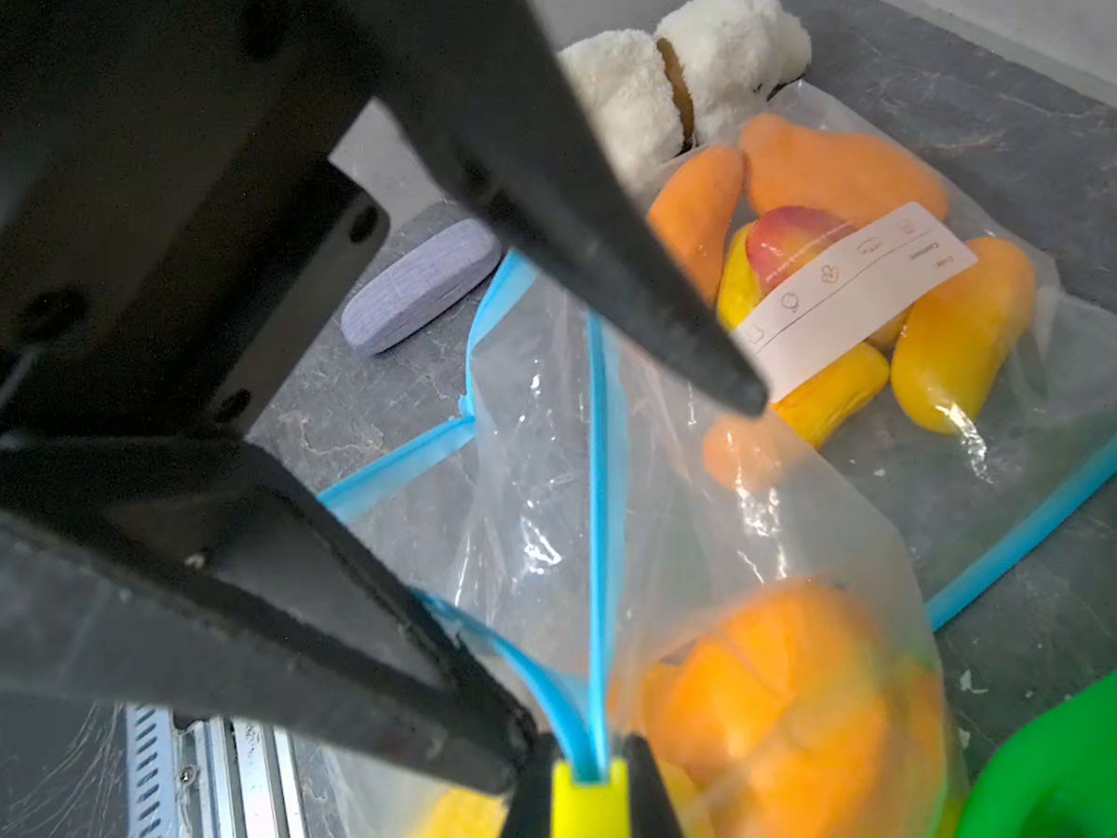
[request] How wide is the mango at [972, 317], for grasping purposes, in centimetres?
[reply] 5.6
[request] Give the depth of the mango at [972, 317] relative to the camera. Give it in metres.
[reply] 0.344
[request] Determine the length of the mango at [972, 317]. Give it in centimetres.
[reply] 11.0
